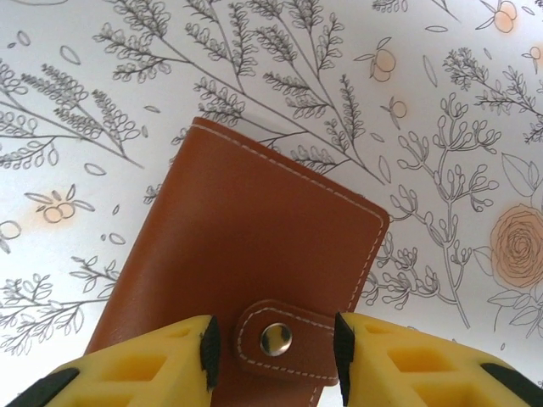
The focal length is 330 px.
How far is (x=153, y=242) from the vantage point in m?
0.089

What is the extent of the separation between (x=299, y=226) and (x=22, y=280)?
0.288 ft

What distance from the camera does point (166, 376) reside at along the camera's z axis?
6.0 centimetres

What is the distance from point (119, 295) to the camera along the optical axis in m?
0.088

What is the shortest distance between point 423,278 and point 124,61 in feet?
0.464

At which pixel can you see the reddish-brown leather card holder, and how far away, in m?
[246, 229], 0.091 m

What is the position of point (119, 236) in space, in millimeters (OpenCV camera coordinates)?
(-51, 11, 109)

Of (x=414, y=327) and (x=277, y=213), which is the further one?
(x=414, y=327)

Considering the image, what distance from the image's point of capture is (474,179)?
5.76 inches

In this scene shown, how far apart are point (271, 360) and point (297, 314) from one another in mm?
15

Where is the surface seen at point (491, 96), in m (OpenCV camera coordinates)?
(0.099, -0.048, 0.148)

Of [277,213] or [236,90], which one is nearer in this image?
[277,213]

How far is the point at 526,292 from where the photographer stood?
155 millimetres

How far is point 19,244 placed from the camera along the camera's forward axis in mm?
102

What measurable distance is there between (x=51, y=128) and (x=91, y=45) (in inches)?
1.17

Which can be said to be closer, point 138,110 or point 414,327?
point 138,110

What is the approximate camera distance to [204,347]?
7.7 centimetres

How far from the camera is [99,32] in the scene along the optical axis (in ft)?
0.350
